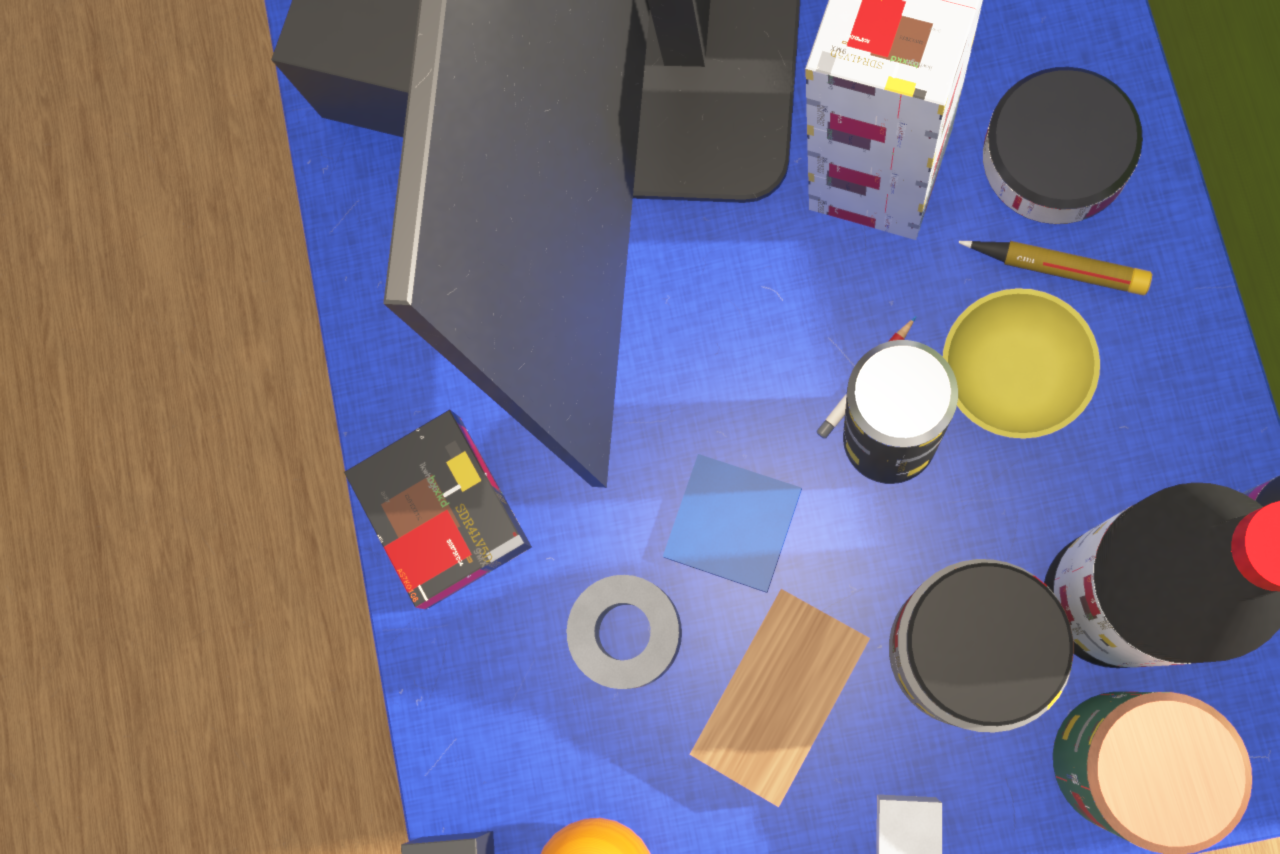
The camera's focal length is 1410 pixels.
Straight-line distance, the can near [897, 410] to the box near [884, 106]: 14.3 centimeters.
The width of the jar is 8.4 centimeters.
